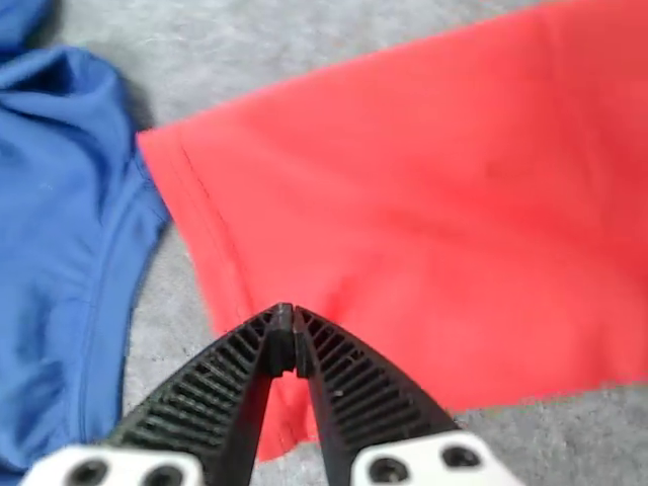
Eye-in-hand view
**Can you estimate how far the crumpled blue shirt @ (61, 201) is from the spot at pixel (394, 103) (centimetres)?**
15.5 cm

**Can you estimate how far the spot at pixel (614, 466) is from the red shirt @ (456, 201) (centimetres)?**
12.8 cm

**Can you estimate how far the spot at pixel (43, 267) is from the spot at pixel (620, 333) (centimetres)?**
25.1 cm

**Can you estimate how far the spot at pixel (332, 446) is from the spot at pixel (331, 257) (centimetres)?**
11.8 cm

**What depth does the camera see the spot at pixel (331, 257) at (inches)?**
7.7 in

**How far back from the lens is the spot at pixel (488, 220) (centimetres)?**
18.6 cm

